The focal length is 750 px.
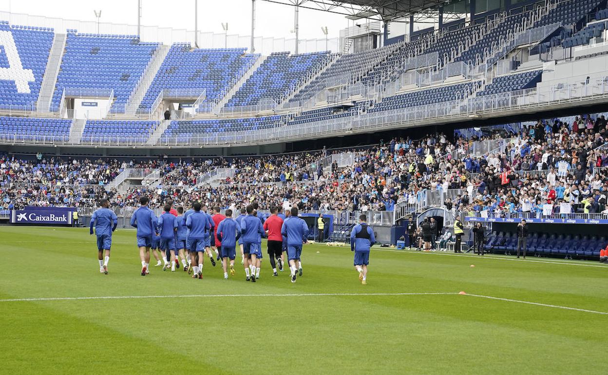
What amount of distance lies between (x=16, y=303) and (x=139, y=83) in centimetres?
6427

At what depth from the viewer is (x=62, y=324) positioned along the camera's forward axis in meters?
11.1

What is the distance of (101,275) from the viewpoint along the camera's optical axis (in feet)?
61.1

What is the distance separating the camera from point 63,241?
36656 millimetres

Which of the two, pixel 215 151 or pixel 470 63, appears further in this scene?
pixel 215 151

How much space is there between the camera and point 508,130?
43094 mm

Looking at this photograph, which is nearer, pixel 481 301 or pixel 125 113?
pixel 481 301

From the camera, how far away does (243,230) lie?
1848 cm

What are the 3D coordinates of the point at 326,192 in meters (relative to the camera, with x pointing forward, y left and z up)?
(49.28, -1.49, -0.34)

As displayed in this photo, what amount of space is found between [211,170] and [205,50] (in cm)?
1752

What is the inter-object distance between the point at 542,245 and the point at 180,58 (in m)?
54.0

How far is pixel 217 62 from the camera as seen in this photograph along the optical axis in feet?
249

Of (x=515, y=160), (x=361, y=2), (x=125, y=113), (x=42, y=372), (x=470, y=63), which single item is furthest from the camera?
(x=125, y=113)

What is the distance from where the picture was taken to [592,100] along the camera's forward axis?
35.5 m

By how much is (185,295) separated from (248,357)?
612cm

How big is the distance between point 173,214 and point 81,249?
988 centimetres

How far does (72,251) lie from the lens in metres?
28.7

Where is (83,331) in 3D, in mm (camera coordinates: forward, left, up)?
(10492, 3095, -2017)

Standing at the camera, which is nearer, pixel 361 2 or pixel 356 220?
pixel 356 220

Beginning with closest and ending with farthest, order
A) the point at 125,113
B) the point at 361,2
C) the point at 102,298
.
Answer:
the point at 102,298 < the point at 361,2 < the point at 125,113

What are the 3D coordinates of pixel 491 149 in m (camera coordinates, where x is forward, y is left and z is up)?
(41.31, -10.33, 2.08)

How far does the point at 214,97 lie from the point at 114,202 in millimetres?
15016

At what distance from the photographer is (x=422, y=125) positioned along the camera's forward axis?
47.2 m
